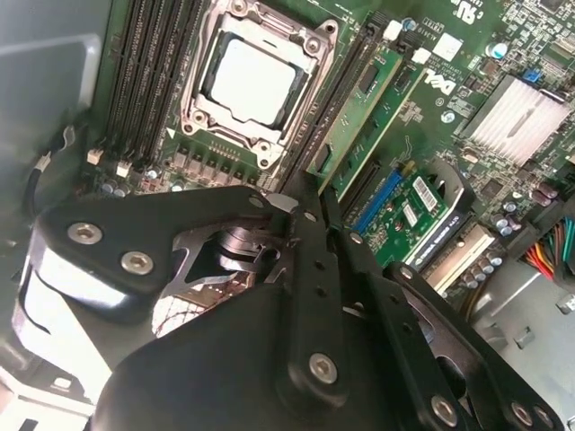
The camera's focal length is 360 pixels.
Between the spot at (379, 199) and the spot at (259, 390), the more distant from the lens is the spot at (379, 199).
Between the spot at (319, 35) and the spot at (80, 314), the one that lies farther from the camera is the spot at (319, 35).
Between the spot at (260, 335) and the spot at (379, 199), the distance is 19.2cm.
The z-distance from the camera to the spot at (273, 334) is 7.7cm.
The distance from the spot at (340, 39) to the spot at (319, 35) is 1.3cm.
